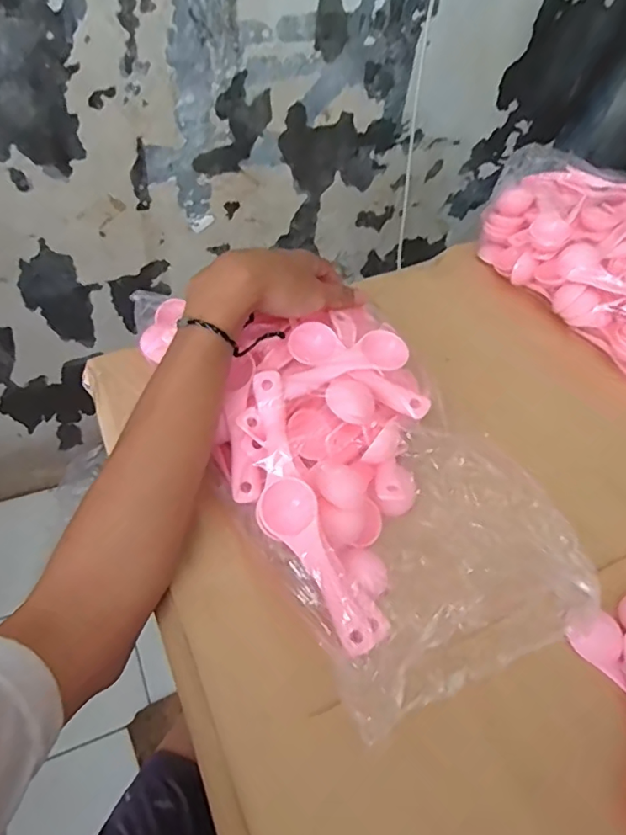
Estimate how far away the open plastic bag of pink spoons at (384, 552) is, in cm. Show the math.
Opposite edges: (256, 318), (464, 687)
Actual span: about 29.0 cm
Span in pixels = sqrt((464 - 256)^2 + (687 - 318)^2) = 424 px
Focal length: about 540 px
Distance from the camera = focal length * actual span / span in pixels = 540 * 29.0 / 424 = 36.9 cm
